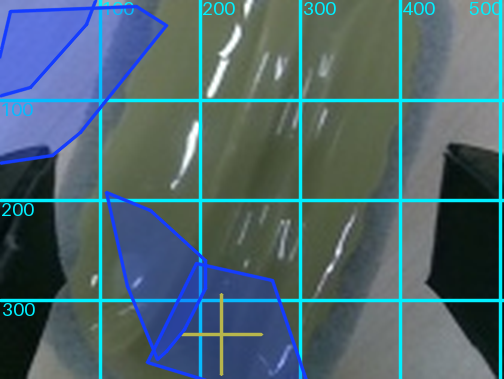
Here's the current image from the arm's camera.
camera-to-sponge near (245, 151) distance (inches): 5.1
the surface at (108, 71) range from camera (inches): 6.8
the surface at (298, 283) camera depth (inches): 5.5
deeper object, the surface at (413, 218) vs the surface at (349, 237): surface at (413, 218)
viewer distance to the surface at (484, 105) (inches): 7.5
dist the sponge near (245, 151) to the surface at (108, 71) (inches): 2.4
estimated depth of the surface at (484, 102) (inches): 7.5
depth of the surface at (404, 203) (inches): 7.5
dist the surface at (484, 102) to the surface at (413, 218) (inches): 1.5
